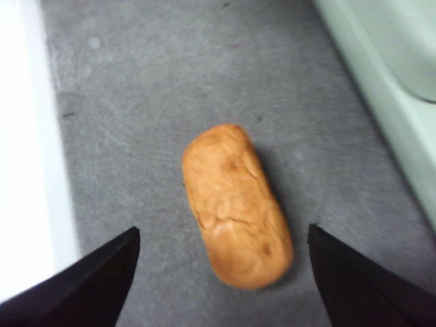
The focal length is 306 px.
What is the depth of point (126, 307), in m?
0.19
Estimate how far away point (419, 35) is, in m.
0.15
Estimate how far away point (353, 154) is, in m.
0.21
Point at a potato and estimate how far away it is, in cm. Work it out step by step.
Location: (234, 205)
Endpoints: (207, 131), (264, 286)
Span in pixels = sqrt((264 - 207)^2 + (286 - 131)^2) = 165 px
True span ≈ 9.1 cm
Distance from the camera = focal length * true span / span in pixels = 306 * 9.1 / 165 = 16.9 cm
